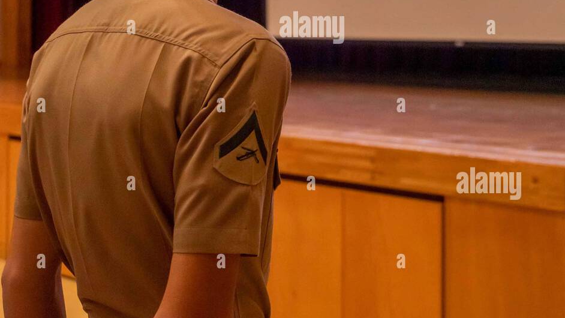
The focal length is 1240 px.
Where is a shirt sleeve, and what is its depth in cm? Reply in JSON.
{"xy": [230, 153], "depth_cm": 168.2}
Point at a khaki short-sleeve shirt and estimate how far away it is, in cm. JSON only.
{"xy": [155, 144], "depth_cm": 173.3}
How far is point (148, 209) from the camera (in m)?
1.773
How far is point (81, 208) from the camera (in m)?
1.810
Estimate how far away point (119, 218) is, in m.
1.790
